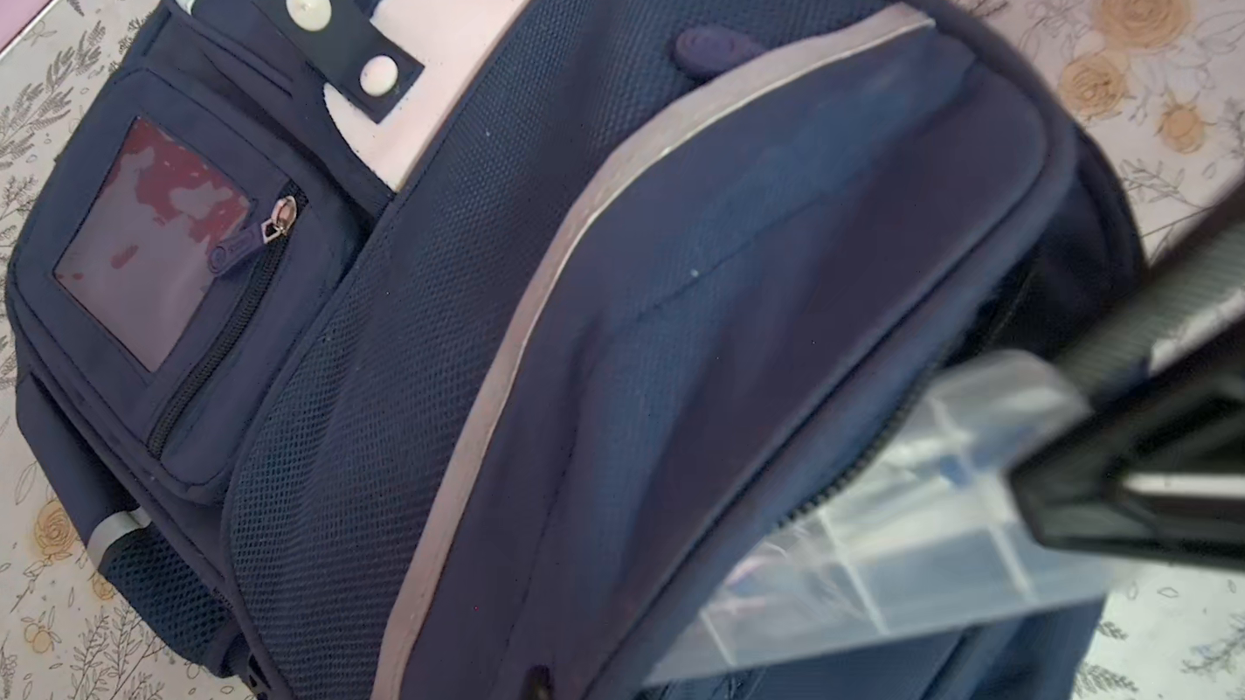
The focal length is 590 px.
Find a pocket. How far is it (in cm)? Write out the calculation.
Position in the image: (192, 238)
Edge pixels: (88, 420), (253, 122)
Apparent size = √((253 − 88)² + (420 − 122)²) = 341 px
True size ≈ 12.0 cm
Depth = focal length × true size / apparent size = 590 × 12.0 / 341 = 20.8 cm
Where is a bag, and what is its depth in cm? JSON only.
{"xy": [524, 41], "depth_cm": 16.7}
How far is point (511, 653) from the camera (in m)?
0.110
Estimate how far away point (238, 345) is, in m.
0.197
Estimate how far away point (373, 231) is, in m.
0.195
